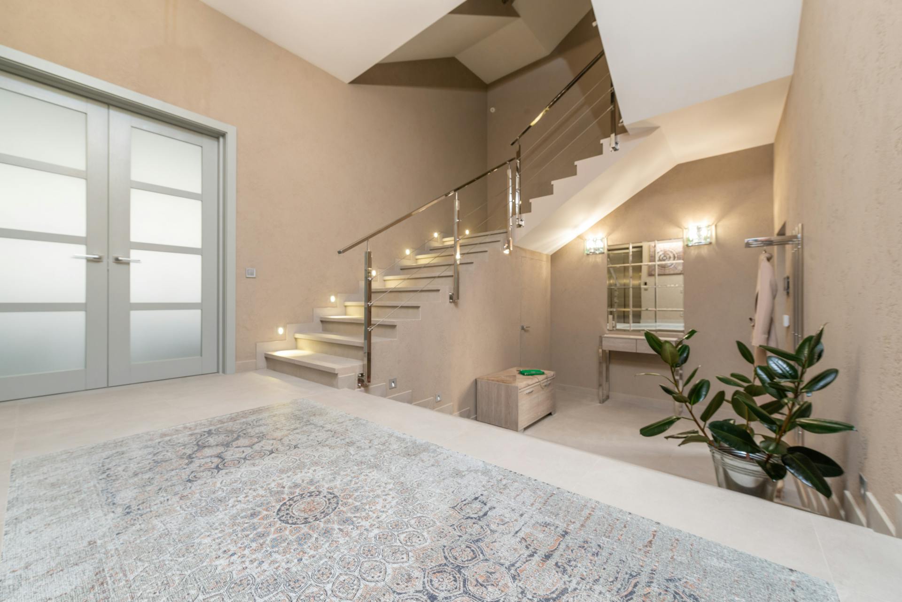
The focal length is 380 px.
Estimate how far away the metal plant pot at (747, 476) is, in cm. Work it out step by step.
Edges: (709, 445), (773, 499)
Physical size ≈ 32.1 cm
Apparent size = sqrt((773 - 709)^2 + (499 - 445)^2) = 84 px
Depth = focal length * physical size / apparent size = 380 * 32.1 / 84 = 145.2 cm
